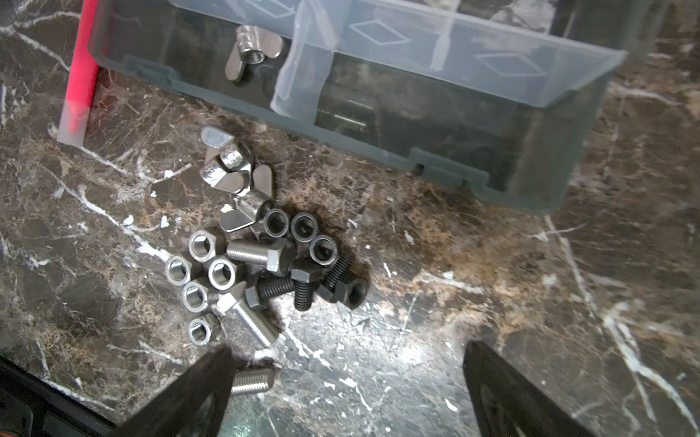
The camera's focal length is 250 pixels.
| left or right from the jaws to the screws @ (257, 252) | left |
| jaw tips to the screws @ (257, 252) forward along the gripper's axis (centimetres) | 8.9 |
